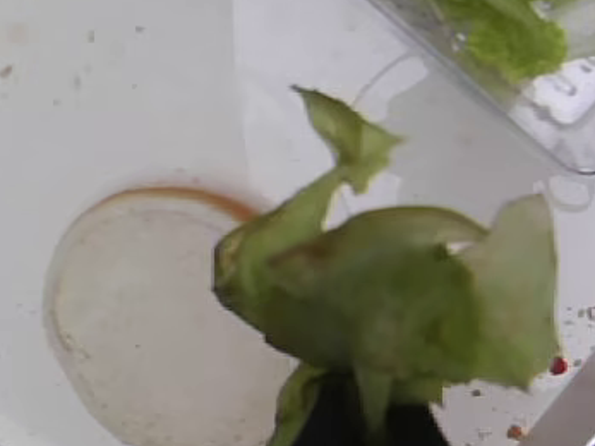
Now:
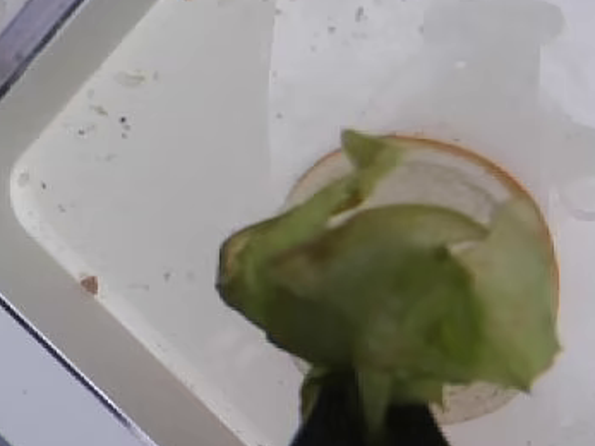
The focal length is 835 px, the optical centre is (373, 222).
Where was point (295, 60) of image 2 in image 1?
[32, 137]
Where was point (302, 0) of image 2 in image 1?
[23, 81]
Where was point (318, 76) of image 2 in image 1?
[56, 148]
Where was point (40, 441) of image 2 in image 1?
out of view
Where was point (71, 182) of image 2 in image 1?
out of view
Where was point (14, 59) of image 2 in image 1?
out of view
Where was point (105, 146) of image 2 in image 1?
out of view
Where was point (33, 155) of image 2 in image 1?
out of view
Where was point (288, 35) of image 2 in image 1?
[20, 115]
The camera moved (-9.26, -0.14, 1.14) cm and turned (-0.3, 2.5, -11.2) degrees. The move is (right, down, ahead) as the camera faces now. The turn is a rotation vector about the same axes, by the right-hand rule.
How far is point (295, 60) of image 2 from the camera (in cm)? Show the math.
In image 1: (32, 137)
Lens distortion: small
With the camera's turn undone = (32, 137) rotated by (0.3, -2.5, 11.2) degrees = (13, 62)
Parallax in x = 13 - 295 = -282 px
Pixels from centre = 13 - 373 = -360 px
Depth = (focal length * move right - pixels from centre * move ahead) / parallax = (835 * (-9.26) - (-360) * 1.14) / (-282) = (-7732.1 - (-410.4)) / (-282) = -7321.7 / (-282) = 26.0 cm
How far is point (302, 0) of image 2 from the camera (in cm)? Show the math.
In image 1: (23, 81)
Lens distortion: small
With the camera's turn undone = (23, 81) rotated by (0.3, -2.5, 11.2) degrees = (15, 4)
Parallax in x = 15 - 302 = -287 px
Pixels from centre = 15 - 373 = -358 px
Depth = (focal length * move right - pixels from centre * move ahead) / parallax = (835 * (-9.26) - (-358) * 1.14) / (-287) = (-7732.1 - (-408.12)) / (-287) = -7323.98 / (-287) = 25.5 cm
